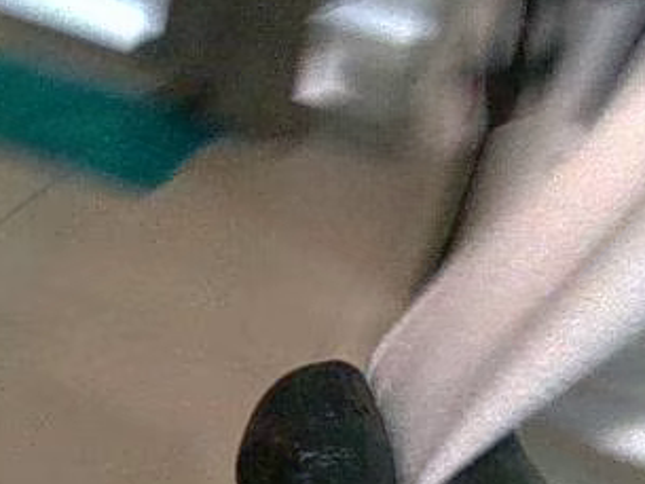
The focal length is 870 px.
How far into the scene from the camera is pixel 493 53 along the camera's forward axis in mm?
612

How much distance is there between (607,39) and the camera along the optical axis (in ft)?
1.93

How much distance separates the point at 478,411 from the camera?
7.1 cm

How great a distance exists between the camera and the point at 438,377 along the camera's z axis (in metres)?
0.07

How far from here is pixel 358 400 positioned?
2.85 inches

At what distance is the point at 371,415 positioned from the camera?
7.2cm

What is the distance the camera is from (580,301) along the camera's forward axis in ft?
0.24

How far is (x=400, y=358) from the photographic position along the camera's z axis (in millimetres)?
81
